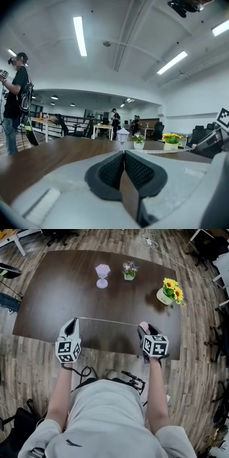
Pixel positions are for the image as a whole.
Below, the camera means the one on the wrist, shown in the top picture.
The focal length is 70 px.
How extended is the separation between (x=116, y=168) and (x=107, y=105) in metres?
4.99

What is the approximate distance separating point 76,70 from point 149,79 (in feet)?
11.67

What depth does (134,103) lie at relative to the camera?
520.8 centimetres

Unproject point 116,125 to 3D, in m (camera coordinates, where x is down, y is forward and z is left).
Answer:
(0.587, 3.402, -0.122)

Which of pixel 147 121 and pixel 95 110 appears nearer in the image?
pixel 147 121

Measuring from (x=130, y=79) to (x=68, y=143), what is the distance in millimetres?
3348

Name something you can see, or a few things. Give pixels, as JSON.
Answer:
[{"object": "tape", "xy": [157, 151]}, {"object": "person", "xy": [15, 98]}]

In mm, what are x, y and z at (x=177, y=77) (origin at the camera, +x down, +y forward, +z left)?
(-1578, 1896, -2565)

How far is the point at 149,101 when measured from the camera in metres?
3.00

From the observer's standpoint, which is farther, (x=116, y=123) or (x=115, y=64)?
(x=116, y=123)

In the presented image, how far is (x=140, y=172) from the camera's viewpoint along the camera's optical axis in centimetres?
6.2

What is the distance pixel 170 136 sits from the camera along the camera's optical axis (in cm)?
44.2

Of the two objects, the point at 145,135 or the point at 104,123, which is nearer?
the point at 104,123

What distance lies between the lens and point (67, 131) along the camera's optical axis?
1.82 meters

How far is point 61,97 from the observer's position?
166.67 inches

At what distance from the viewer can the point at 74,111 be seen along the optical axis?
4402 mm

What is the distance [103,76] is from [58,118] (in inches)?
96.75

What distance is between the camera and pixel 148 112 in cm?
438.2
